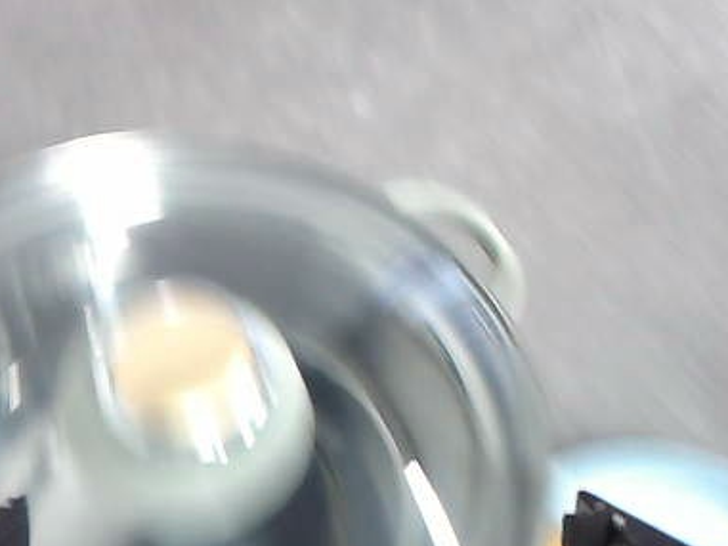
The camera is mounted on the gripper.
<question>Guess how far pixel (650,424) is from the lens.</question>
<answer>46 cm.</answer>
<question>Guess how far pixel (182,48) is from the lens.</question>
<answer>53 cm.</answer>
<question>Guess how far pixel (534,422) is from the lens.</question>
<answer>30 cm.</answer>
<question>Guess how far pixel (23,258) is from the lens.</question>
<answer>30 cm.</answer>
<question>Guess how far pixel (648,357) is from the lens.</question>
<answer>48 cm.</answer>
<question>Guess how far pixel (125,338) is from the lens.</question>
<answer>23 cm.</answer>
